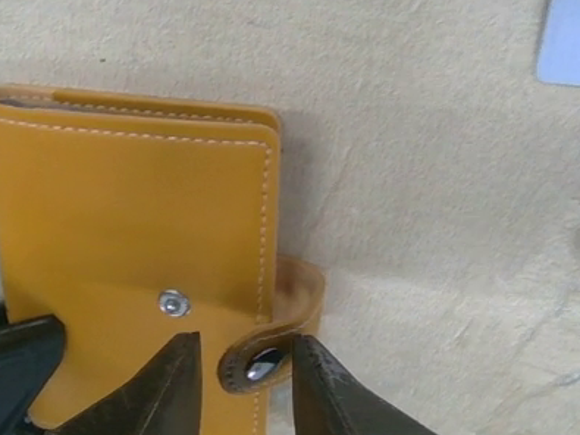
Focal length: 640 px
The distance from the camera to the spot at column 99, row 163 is 15cm.
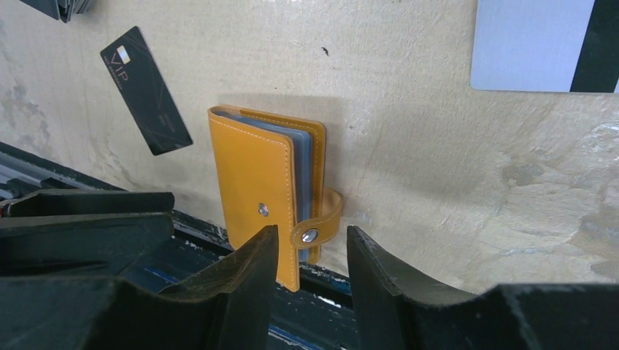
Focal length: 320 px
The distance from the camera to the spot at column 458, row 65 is 14cm.
